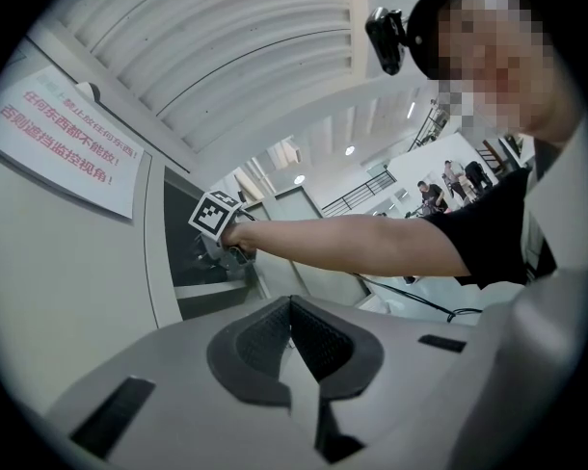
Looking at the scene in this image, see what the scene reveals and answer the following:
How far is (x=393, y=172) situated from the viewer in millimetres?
6199

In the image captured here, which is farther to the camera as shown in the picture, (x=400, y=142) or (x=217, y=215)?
(x=400, y=142)

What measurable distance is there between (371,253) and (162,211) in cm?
33.2

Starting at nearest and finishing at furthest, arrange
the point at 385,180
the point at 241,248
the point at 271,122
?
the point at 241,248, the point at 271,122, the point at 385,180

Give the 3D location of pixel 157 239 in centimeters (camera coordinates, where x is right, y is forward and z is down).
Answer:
(-16.7, 13.8, 0.7)

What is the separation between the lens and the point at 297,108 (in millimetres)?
961

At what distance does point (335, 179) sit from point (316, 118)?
5.860m

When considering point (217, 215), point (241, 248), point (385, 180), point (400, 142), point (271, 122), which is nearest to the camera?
point (217, 215)

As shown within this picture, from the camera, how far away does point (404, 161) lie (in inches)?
205.52

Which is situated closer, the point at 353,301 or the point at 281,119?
the point at 353,301

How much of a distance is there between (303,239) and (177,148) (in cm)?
131.5

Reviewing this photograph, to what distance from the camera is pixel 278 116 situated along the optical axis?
976 mm

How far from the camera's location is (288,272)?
0.389m

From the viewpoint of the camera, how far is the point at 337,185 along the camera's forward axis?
6651 millimetres

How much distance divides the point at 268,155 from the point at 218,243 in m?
4.616

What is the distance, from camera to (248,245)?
0.286 meters

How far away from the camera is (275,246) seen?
0.893ft

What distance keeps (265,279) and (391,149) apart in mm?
8351

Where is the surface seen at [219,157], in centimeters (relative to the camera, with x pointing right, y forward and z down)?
(-62.1, 103.6, -64.5)

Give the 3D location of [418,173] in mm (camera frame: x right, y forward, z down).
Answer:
(5249, 4727, -2516)

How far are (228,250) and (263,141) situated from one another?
3.855 feet

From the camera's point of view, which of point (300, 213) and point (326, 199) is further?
point (326, 199)

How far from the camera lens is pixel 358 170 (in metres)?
6.490
